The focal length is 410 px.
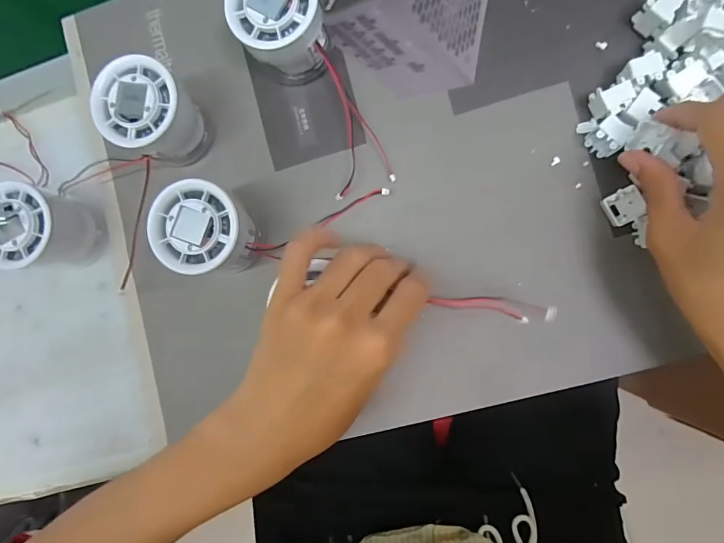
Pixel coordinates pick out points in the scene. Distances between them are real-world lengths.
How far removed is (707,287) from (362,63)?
251 mm

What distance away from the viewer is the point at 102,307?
320mm

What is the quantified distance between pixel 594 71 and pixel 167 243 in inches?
11.76

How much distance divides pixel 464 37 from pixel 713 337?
23.7 cm

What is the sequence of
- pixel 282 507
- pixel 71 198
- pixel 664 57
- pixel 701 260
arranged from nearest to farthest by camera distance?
1. pixel 701 260
2. pixel 664 57
3. pixel 71 198
4. pixel 282 507

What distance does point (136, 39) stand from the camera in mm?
316

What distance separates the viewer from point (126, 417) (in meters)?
0.31

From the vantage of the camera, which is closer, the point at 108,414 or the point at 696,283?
the point at 696,283

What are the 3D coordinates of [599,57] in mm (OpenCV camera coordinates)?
(158, -142, 266)

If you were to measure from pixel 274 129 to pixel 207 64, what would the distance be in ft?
0.26

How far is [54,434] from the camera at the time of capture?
1.061ft

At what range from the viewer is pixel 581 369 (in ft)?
0.87

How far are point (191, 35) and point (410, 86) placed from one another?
0.578 ft

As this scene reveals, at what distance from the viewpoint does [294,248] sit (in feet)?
0.66

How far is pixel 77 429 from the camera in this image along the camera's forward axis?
0.32 metres

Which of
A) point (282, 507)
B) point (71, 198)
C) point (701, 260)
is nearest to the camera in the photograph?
point (701, 260)

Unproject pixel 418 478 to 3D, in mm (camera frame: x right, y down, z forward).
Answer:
(65, 235, 460)

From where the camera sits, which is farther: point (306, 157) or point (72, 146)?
point (72, 146)

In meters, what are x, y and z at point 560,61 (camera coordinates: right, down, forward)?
(0.134, -0.141, 0.270)

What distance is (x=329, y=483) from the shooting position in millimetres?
430

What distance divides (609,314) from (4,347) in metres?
0.46

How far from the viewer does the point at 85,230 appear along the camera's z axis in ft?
1.03

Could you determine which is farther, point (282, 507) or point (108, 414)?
point (282, 507)
